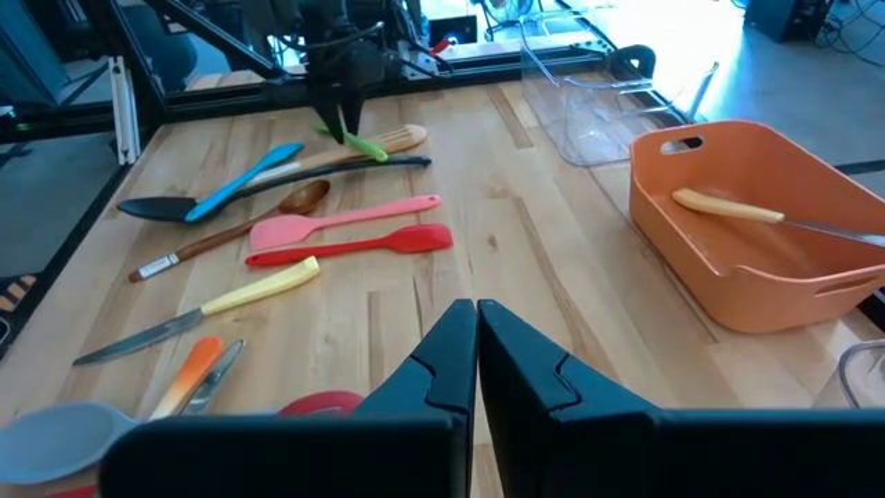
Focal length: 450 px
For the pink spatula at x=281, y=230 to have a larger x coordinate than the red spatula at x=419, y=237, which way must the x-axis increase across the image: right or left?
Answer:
Left.
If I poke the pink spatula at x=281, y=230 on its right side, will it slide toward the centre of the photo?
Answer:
No.
